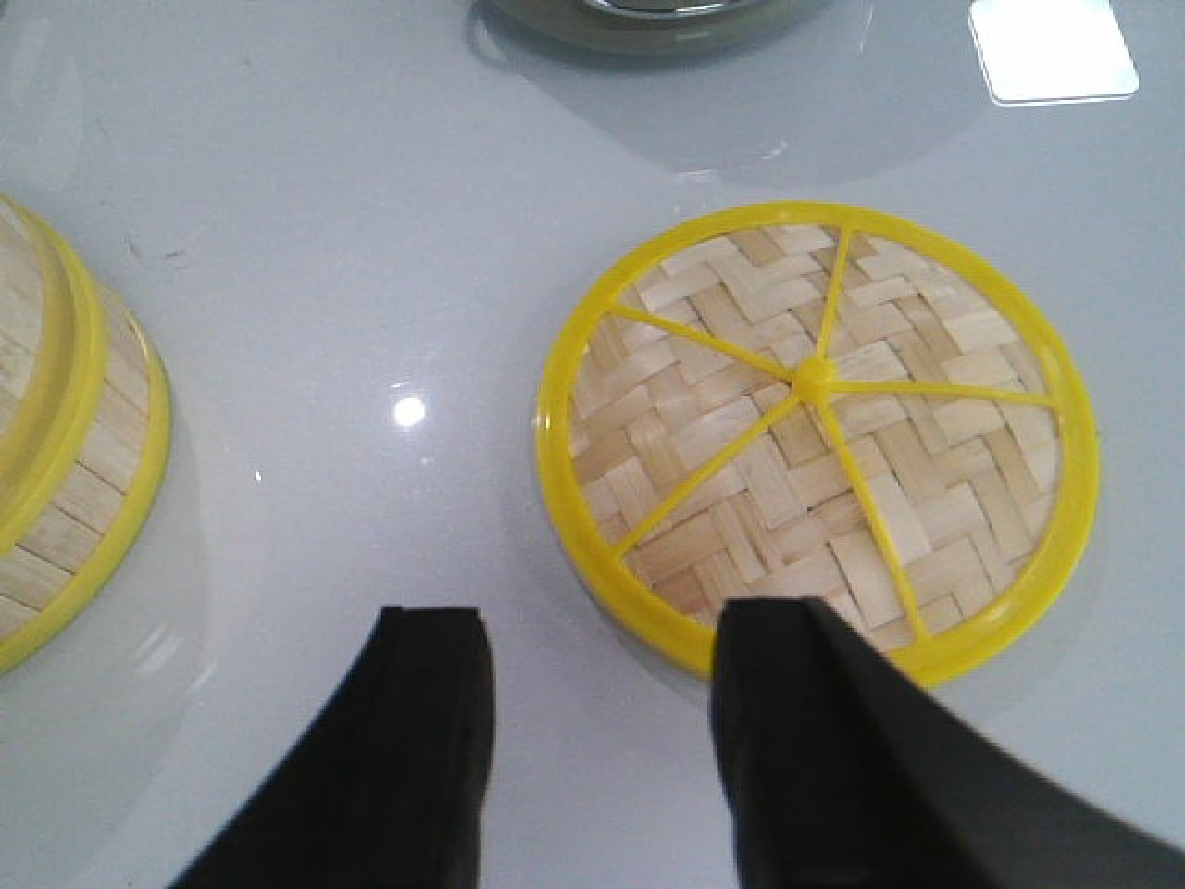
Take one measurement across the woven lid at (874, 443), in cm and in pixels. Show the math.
Real size ≈ 22.1 cm
Opposite edges: (535, 432), (1098, 451)
Size in pixels = sqrt((1098 - 535)^2 + (451 - 432)^2) = 563 px
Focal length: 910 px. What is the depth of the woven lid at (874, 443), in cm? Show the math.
Distance from the camera = focal length * real size / size in pixels = 910 * 22.1 / 563 = 35.7 cm
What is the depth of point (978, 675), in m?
0.339
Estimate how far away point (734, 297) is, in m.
0.387
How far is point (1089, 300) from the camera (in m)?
0.411
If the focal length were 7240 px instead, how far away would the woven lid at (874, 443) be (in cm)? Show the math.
Distance from the camera = focal length * real size / size in pixels = 7240 * 22.1 / 563 = 284.2 cm
